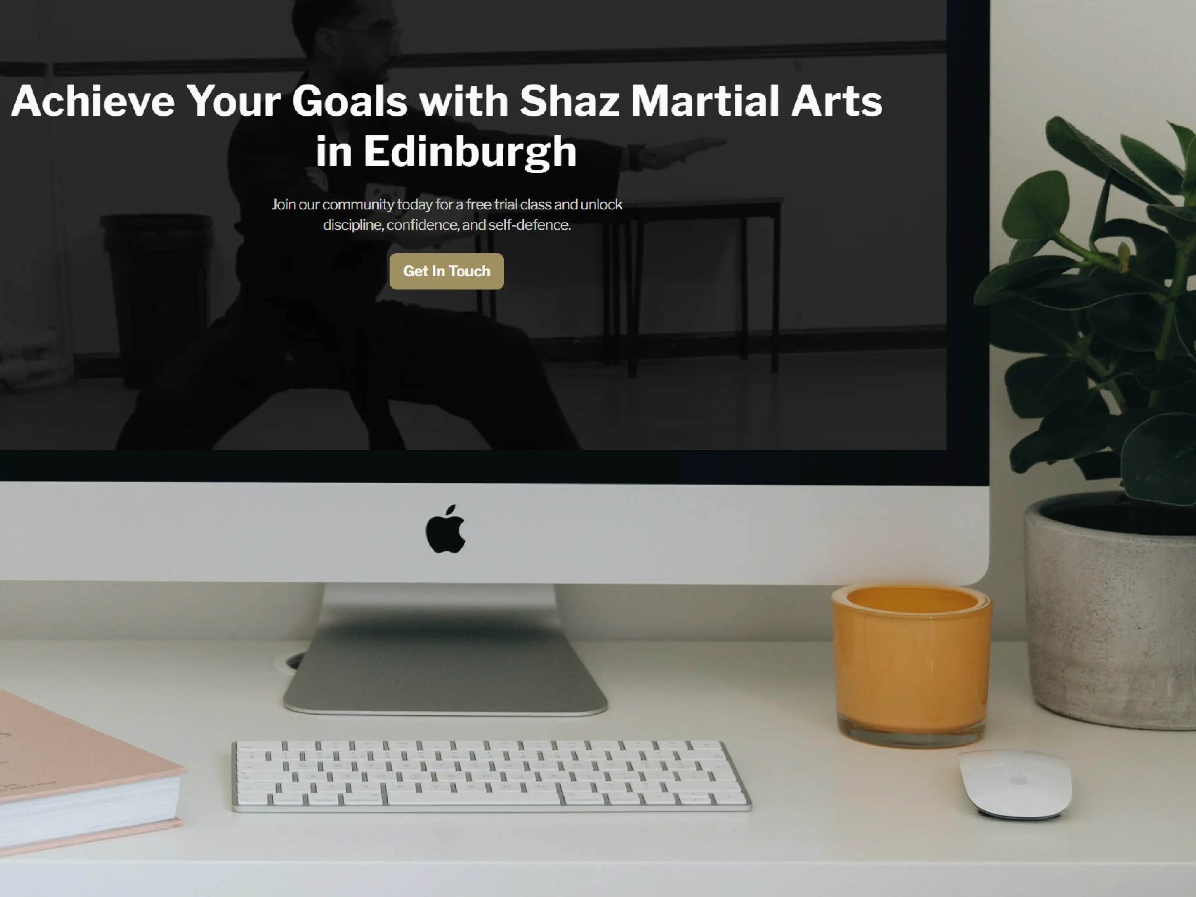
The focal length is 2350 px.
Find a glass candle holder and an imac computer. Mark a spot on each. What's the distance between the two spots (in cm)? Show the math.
Glass candle holder: at (911, 664), depth ≈ 132.1 cm
Imac computer: at (445, 230), depth ≈ 141.0 cm
Gap across the image ≈ 35.7 cm
Depth gap = 141.0 − 132.1 = 8.9 cm
Distance = √(gap across the image² + depth gap²) = √(35.7² + 8.9²) = 36.8 cm
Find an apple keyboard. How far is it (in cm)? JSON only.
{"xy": [485, 776], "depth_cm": 124.0}
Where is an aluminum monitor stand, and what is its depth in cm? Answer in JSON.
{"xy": [444, 655], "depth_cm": 143.9}
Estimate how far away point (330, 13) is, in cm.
141.0
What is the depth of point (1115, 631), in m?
1.356
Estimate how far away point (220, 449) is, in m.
1.405
